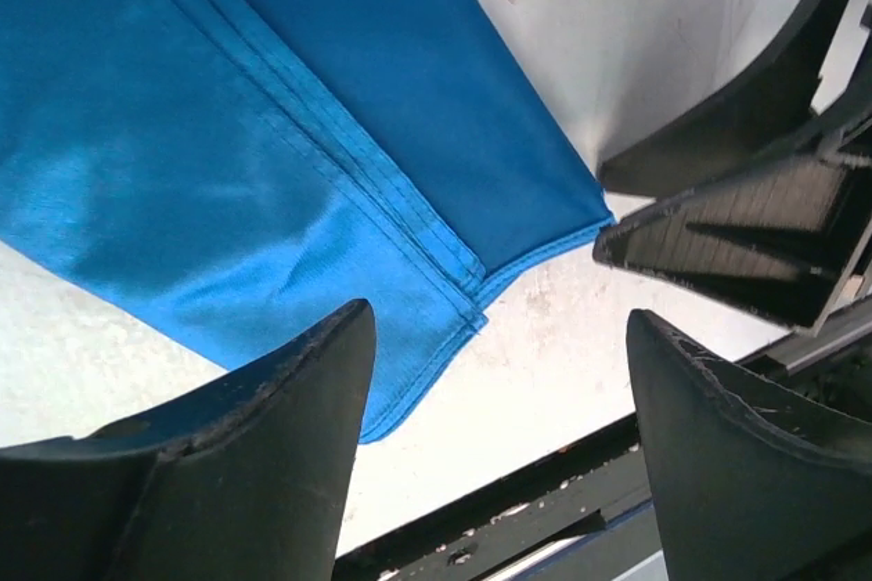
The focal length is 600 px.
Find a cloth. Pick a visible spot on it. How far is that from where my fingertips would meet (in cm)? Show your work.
Where the fingertips would meet: at (497, 322), depth ≈ 14.9 cm
Cloth: at (140, 141), depth ≈ 17.3 cm
Ahead = object depth - fingertip depth = 17.3 - 14.9 = 2.4 cm
Right of the fingertips ≈ -10.5 cm
Down from the fingertips ≈ -5.0 cm
Total distance = √(ahead² + right² + down²) = √(2.4² + (-10.5)² + (-5.0)²) = 11.9 cm
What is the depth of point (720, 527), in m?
0.09
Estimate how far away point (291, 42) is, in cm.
18.5
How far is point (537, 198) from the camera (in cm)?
24.4
